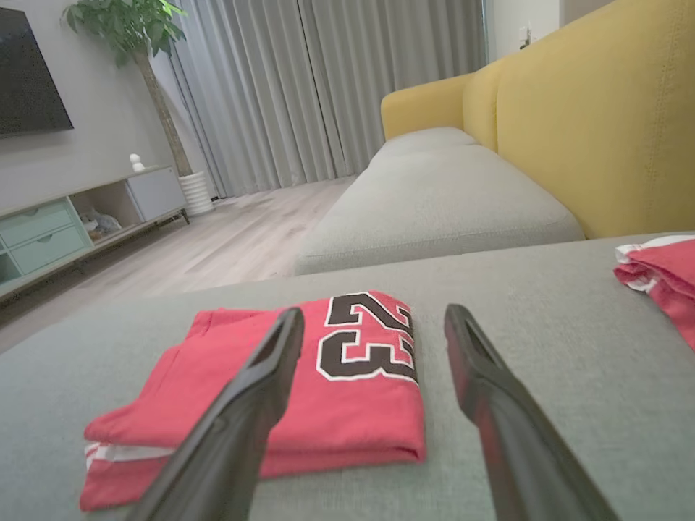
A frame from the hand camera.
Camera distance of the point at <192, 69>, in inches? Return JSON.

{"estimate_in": 145.1}

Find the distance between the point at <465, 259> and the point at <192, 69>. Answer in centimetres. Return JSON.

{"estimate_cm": 409.8}

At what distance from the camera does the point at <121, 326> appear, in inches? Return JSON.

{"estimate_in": 18.1}

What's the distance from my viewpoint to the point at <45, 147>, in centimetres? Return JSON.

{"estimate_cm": 236.2}

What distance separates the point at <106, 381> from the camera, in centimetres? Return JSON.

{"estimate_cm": 33.8}

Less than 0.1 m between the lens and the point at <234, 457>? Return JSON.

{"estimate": true}

